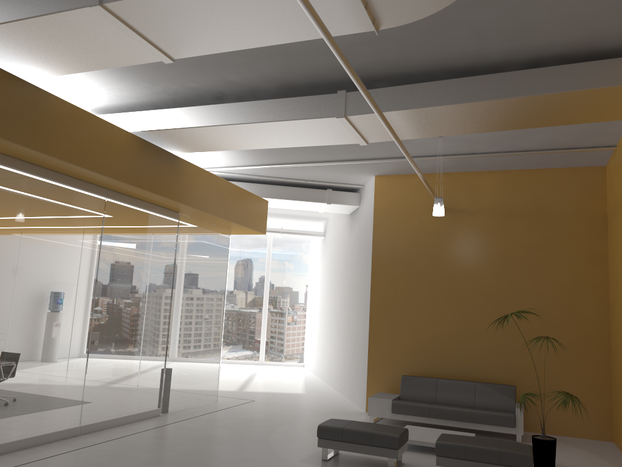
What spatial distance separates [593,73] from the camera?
5351mm

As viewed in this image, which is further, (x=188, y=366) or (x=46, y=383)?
(x=188, y=366)

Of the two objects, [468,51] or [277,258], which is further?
[277,258]

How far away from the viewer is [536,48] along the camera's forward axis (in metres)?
5.45

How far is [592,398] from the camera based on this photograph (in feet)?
28.5

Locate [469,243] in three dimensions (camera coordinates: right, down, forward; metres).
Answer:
(2.87, 0.18, 9.78)

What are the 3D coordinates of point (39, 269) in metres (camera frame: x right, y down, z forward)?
(-3.25, 0.42, 6.44)

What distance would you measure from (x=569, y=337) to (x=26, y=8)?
28.9 ft

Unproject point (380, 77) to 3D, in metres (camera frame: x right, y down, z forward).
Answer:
(0.81, -1.82, 6.30)

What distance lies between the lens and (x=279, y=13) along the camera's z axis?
4364 mm

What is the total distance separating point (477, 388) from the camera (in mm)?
8968

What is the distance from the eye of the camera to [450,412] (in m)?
8.41

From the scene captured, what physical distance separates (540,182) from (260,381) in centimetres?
810

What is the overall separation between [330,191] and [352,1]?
7.55m

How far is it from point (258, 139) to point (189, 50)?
2.33m

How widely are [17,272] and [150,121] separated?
2.54m

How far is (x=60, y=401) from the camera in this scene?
6.73 m

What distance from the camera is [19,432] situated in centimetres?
618

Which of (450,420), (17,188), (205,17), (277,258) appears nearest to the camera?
(205,17)

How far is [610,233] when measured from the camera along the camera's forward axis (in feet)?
28.6

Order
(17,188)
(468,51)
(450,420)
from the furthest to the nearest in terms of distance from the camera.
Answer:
(450,420)
(17,188)
(468,51)

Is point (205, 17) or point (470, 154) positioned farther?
point (470, 154)

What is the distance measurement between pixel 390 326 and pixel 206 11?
7080 millimetres
